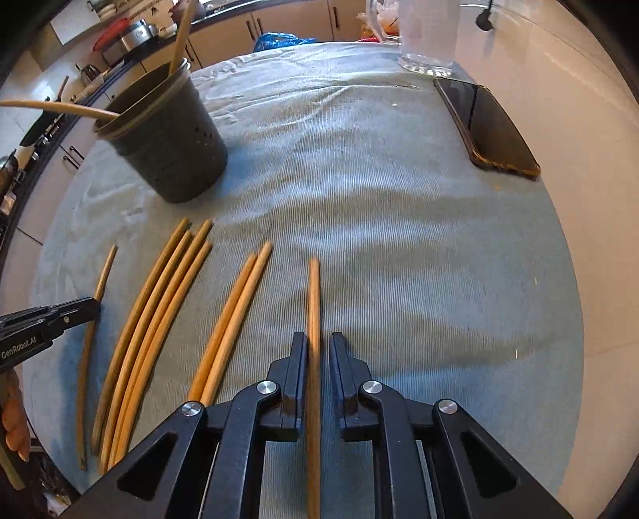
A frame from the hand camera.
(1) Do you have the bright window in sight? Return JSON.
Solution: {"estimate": false}
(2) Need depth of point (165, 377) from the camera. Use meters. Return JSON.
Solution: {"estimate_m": 0.130}
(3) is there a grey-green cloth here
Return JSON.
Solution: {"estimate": true}
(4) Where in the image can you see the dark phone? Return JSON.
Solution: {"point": [495, 127]}
